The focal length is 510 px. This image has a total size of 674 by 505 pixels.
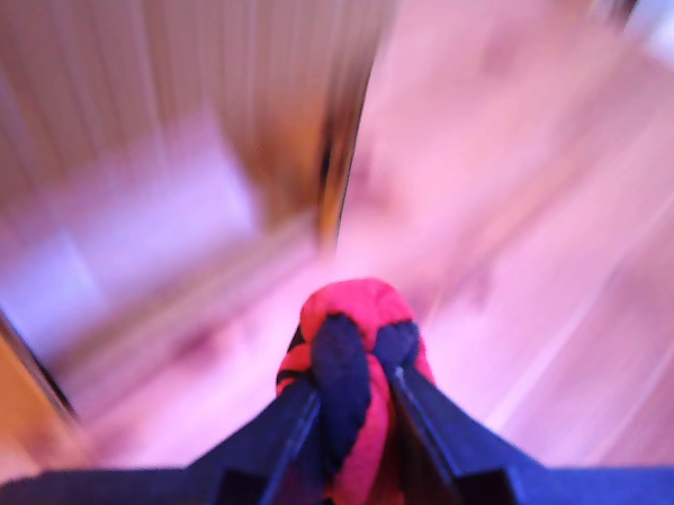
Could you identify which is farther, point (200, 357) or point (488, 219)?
point (488, 219)

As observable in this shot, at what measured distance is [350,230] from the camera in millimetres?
354

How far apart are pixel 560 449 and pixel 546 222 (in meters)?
0.175

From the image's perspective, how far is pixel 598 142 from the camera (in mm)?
457

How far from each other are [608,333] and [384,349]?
0.263m

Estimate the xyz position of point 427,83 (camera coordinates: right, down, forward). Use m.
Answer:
(0.087, -0.164, 0.495)

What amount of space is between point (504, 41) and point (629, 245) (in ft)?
1.005

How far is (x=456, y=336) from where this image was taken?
305 millimetres

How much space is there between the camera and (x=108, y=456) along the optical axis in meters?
0.241

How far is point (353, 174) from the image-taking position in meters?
0.394

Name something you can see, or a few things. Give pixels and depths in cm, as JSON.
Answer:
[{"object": "tower", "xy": [360, 372], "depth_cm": 10.1}]

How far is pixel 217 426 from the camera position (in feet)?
0.832

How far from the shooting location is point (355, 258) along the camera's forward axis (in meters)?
0.337

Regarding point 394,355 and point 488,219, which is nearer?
point 394,355

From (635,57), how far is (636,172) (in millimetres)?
224

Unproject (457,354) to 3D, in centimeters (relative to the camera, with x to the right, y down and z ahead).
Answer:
(7.0, 6.0, 29.7)

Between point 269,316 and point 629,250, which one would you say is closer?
point 269,316

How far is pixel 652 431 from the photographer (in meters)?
0.276
